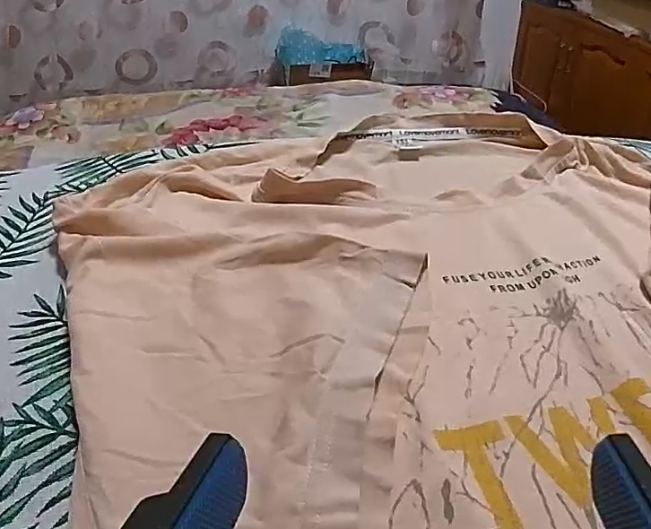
How distant is the peach T-shirt @ <254, 330> from the spot at <501, 429>? Answer in a sentence.
Answer:
It comes to 11.2 cm.
How far from the camera would you say the peach T-shirt @ <254, 330> is? Answer in a sentence.
Answer:
It's 24.0 cm away.
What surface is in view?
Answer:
It is a surface covered with white fabric printed with green leaves, with floral fabric behind it.
The spot at <185, 503> and the spot at <634, 398>: which is further from the camera? Answer in a sentence.
Answer:
I'd go with the spot at <634, 398>.
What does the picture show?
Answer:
A partly folded peach T-shirt with dark and yellow printing lies on leaf-patterned fabric, with two dark gripper fingers at the bottom edge.
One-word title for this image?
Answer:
Laundry
